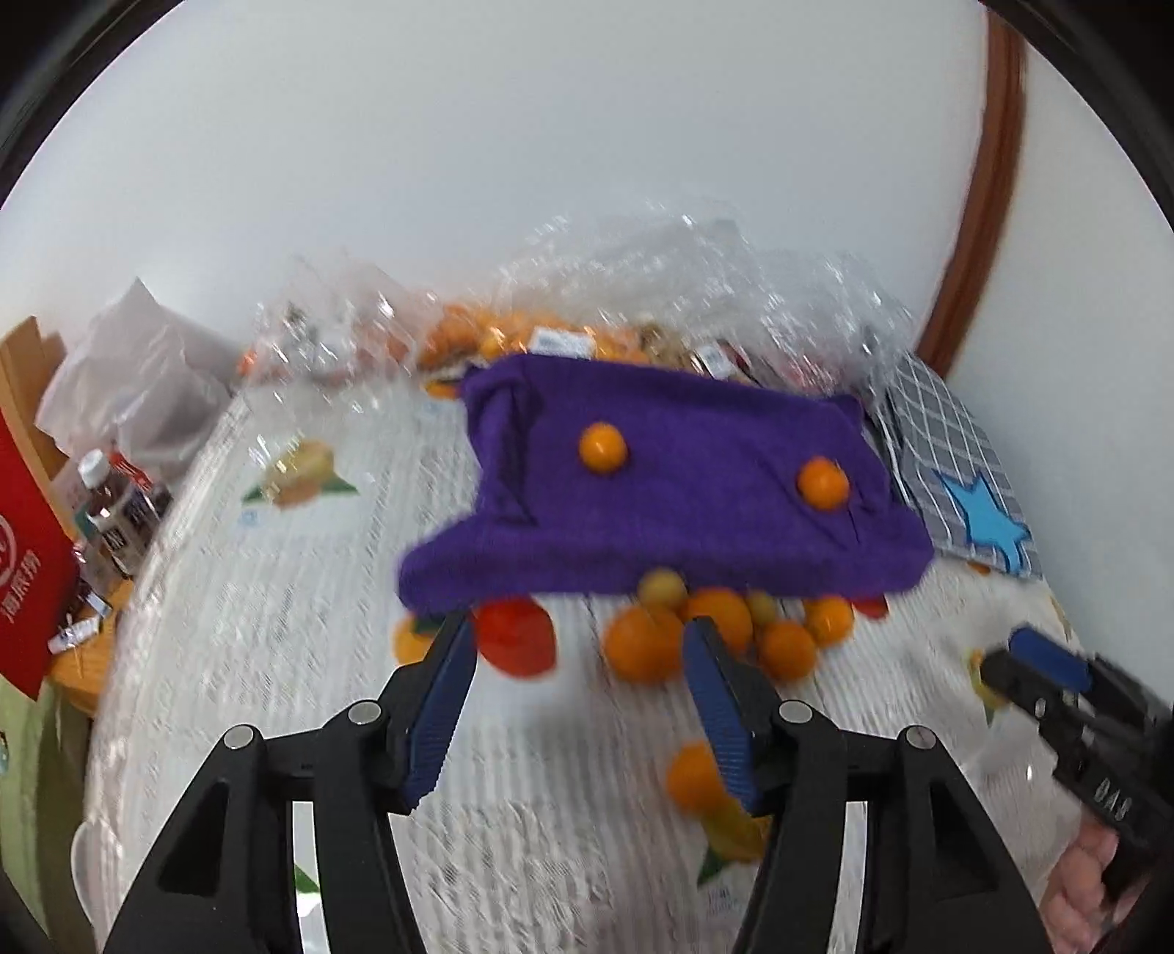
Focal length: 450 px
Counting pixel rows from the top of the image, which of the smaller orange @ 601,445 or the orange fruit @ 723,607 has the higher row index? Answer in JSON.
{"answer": "the orange fruit"}
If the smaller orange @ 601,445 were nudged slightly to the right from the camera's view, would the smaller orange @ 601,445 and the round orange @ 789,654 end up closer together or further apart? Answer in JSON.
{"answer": "closer together"}
